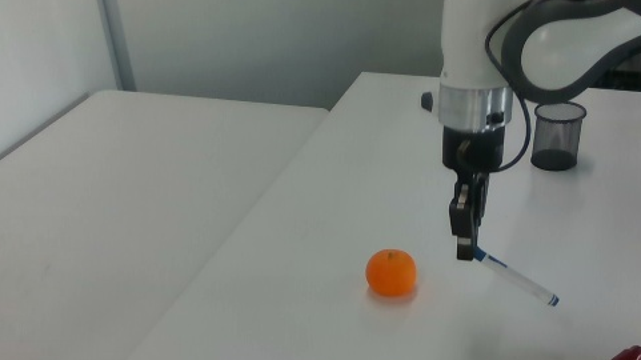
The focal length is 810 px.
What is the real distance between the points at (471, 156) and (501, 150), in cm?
4.3
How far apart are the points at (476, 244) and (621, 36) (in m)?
0.34
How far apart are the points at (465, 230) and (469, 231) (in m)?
0.01
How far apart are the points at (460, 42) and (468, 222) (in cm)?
21.3
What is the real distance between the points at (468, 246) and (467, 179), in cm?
9.7
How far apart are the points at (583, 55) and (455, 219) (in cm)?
26.0
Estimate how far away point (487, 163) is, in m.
0.98
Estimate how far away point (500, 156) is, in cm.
98.9
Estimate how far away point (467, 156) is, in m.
0.98
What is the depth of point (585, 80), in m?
0.83
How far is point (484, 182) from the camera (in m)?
1.03
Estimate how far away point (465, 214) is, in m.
0.98
